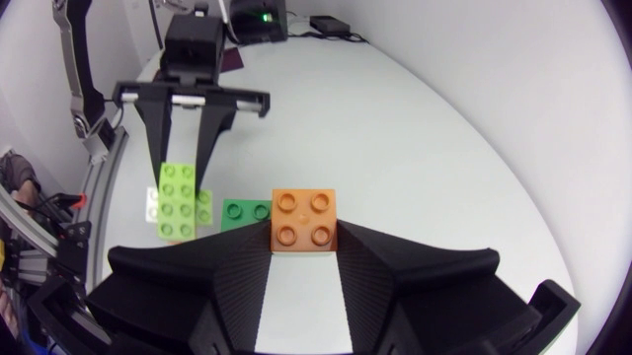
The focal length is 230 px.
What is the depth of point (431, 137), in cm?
43.7
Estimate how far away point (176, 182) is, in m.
0.159
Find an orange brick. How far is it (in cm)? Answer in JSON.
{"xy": [303, 219], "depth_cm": 10.9}
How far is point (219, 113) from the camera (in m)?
0.176
